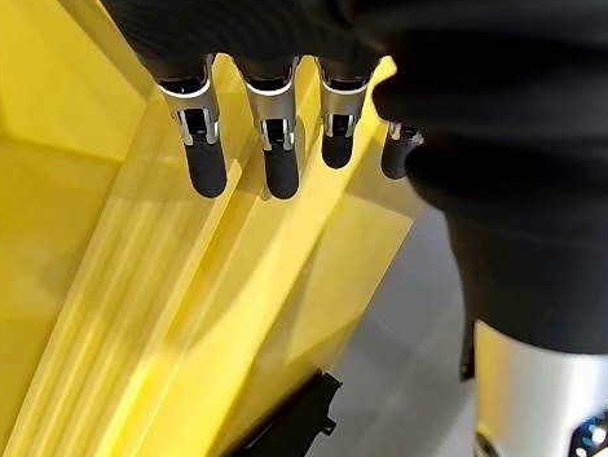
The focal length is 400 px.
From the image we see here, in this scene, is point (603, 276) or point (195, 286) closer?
point (603, 276)

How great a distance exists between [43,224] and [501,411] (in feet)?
1.16

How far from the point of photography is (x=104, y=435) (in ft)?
0.56

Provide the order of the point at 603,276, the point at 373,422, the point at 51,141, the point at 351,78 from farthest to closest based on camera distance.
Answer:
the point at 373,422, the point at 51,141, the point at 351,78, the point at 603,276

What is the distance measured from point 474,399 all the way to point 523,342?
0.78m

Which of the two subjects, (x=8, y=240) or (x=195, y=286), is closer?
(x=195, y=286)

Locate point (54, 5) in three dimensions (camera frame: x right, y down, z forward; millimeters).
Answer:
(-160, -143, 266)

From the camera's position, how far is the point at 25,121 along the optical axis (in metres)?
0.28

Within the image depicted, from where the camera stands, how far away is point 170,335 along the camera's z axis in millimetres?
166

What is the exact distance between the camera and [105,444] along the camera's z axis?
17.1 cm

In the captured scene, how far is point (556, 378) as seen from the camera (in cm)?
6.0

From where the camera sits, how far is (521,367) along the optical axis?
0.06 metres

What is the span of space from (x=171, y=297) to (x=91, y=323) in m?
0.04

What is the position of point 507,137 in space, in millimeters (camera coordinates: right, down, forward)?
(25, -11, 51)

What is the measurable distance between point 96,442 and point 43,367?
4.4cm

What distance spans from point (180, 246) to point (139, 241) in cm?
1.9

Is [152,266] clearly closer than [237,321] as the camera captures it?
Yes

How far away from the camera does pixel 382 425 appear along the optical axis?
77.3 cm

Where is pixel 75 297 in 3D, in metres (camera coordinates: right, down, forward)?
(-0.101, 0.030, 0.176)

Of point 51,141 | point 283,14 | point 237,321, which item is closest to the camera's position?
point 283,14

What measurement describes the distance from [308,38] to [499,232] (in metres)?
0.05

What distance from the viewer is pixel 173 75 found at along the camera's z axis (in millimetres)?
109

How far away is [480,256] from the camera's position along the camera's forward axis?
6.1cm
